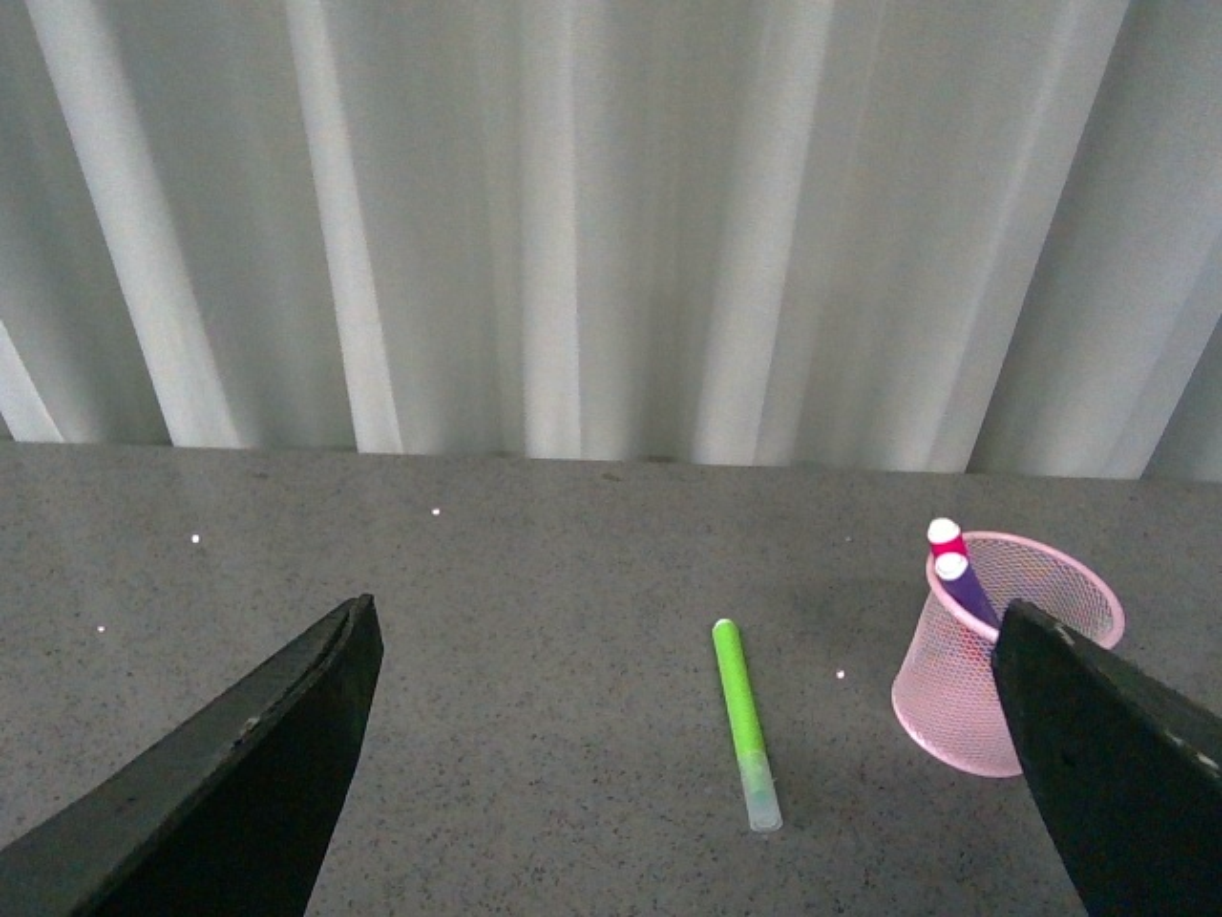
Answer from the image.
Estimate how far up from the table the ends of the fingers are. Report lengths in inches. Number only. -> 10.5
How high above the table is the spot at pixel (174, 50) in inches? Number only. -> 11.8
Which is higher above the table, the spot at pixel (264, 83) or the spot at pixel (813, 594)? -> spot at pixel (264, 83)
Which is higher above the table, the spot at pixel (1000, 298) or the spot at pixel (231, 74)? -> spot at pixel (231, 74)
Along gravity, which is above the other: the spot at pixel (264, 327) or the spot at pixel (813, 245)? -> spot at pixel (813, 245)
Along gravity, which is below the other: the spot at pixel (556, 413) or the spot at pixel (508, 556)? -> spot at pixel (508, 556)
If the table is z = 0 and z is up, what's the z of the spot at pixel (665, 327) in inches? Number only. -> 4.4
